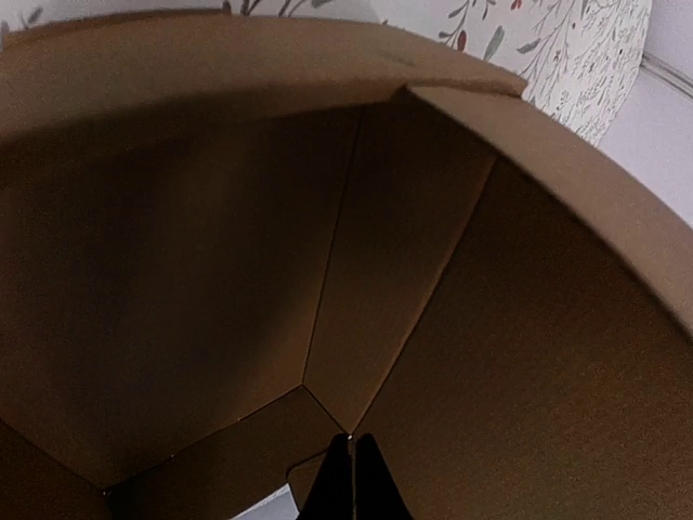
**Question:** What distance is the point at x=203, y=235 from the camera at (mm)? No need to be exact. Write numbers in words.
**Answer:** One hundred twenty millimetres

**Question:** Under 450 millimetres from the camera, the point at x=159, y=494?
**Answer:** Yes

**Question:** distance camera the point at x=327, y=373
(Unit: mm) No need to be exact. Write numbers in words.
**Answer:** Two hundred twenty-seven millimetres

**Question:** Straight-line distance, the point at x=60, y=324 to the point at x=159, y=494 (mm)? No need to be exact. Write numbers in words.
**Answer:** One hundred sixty-eight millimetres

